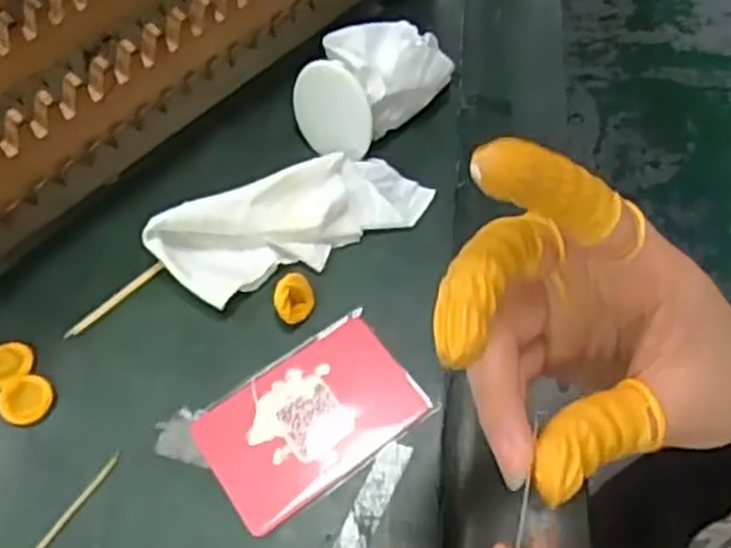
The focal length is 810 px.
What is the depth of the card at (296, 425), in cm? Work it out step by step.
Opposite edges: (219, 483), (393, 356)
True size: about 8.9 cm
Apparent size = sqrt((393 - 219)^2 + (483 - 356)^2) = 215 px
Distance = focal length * true size / apparent size = 810 * 8.9 / 215 = 33.5 cm
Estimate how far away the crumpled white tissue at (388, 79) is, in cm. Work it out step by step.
Opposite edges: (344, 27), (402, 126)
True size: about 6.1 cm
Apparent size = sqrt((402 - 344)^2 + (126 - 27)^2) = 115 px
Distance = focal length * true size / apparent size = 810 * 6.1 / 115 = 43.0 cm
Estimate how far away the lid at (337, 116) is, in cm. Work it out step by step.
Opposite edges: (325, 59), (325, 155)
True size: about 4.8 cm
Apparent size = 155 - 59 = 96 px
Distance = focal length * true size / apparent size = 810 * 4.8 / 96 = 40.5 cm
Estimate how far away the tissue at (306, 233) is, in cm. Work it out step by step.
Opposite edges: (171, 276), (417, 182)
True size: about 12.3 cm
Apparent size = sqrt((417 - 171)^2 + (276 - 182)^2) = 263 px
Distance = focal length * true size / apparent size = 810 * 12.3 / 263 = 37.9 cm
